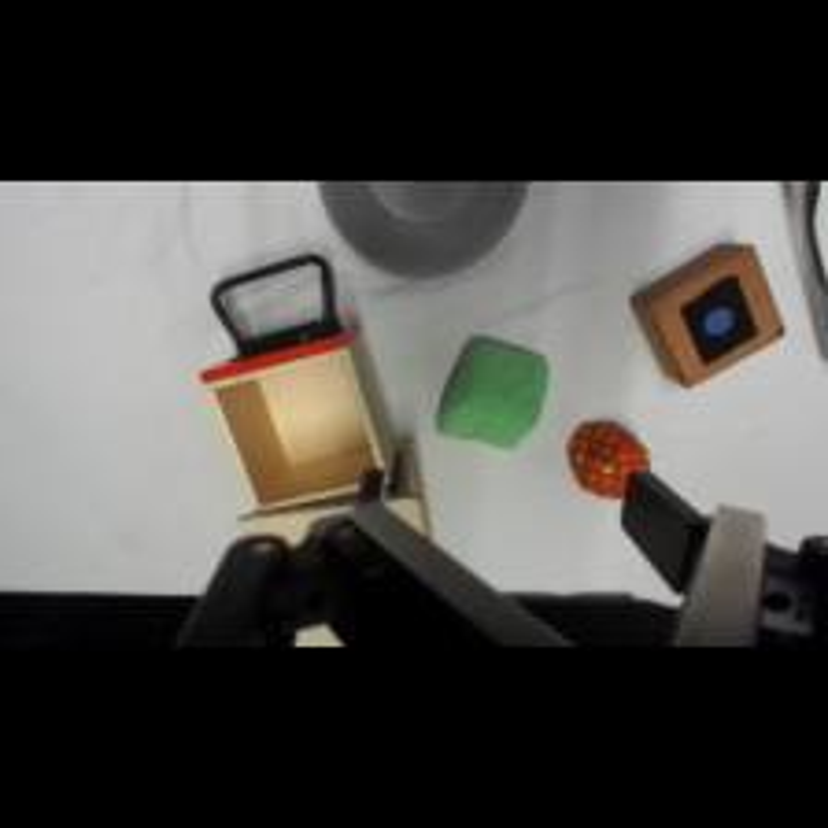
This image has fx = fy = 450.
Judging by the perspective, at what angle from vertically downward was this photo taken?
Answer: 21 deg
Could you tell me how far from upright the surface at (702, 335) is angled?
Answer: 90 deg
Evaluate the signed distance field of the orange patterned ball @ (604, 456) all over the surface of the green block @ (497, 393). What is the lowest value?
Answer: 2 in
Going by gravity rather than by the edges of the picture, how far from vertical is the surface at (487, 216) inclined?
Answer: 53 deg
